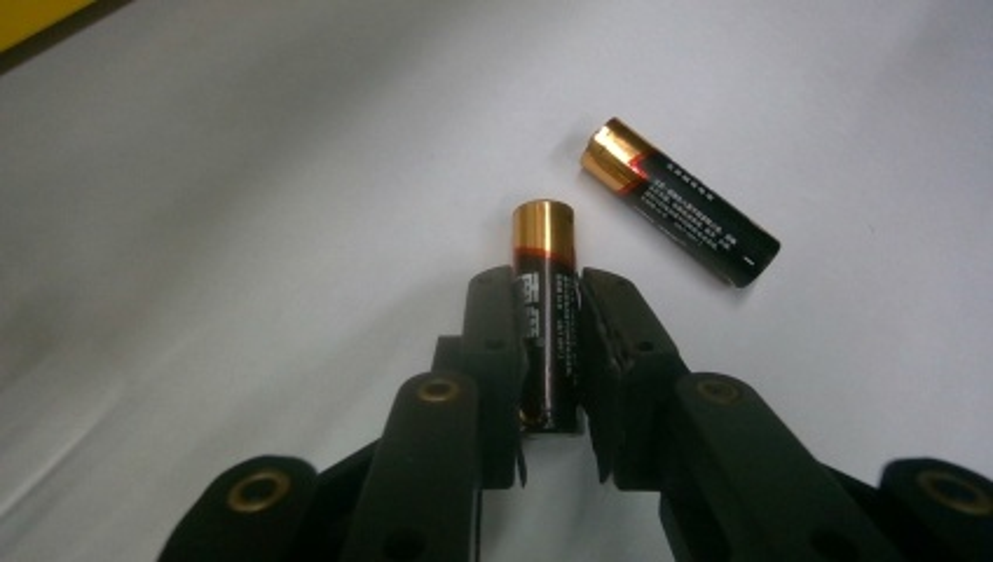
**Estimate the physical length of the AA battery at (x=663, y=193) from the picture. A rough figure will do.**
0.05 metres

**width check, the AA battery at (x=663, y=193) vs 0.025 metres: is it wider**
no

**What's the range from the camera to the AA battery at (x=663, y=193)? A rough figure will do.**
0.12 metres

